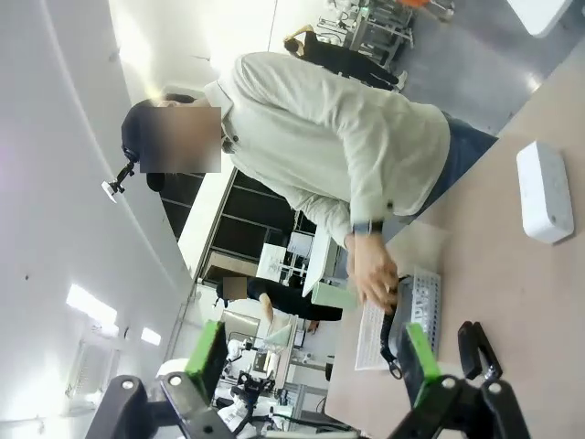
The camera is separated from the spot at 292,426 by 202 centimetres.
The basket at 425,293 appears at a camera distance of 64 centimetres.
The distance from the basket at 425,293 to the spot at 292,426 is 189 centimetres.
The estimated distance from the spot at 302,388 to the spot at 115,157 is 240 centimetres.
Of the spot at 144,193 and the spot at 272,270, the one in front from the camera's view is the spot at 144,193.
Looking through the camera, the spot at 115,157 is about 245 centimetres away.
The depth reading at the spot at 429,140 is 79 centimetres.
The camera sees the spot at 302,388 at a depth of 235 centimetres.
